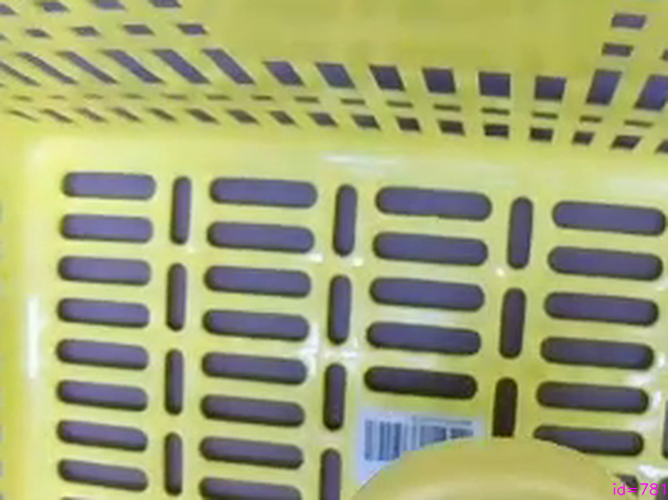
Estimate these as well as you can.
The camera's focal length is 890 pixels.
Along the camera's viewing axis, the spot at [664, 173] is 25.3 centimetres out.
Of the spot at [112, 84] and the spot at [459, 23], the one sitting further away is the spot at [112, 84].
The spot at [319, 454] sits 28.1 centimetres from the camera.
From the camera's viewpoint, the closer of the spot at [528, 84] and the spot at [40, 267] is the spot at [528, 84].
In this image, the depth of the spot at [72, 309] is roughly 29.8 centimetres.
